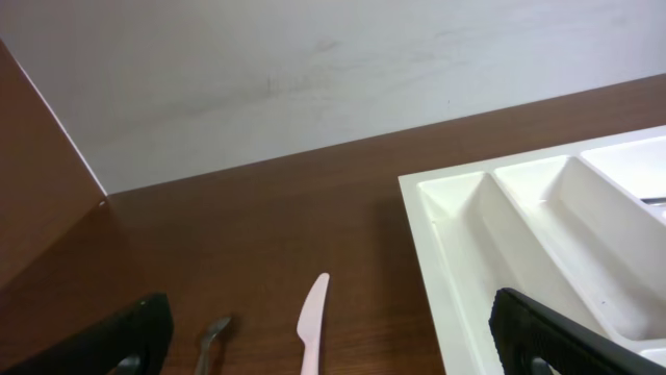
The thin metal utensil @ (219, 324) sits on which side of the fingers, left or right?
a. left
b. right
a
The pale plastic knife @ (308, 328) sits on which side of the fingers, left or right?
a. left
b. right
a
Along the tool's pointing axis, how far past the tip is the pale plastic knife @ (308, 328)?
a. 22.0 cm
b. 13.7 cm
b
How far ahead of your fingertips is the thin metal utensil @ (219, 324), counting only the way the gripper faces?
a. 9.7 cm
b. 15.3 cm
b
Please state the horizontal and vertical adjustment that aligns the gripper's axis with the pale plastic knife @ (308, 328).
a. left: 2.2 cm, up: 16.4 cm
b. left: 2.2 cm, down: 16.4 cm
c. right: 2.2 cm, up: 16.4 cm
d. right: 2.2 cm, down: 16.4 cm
b
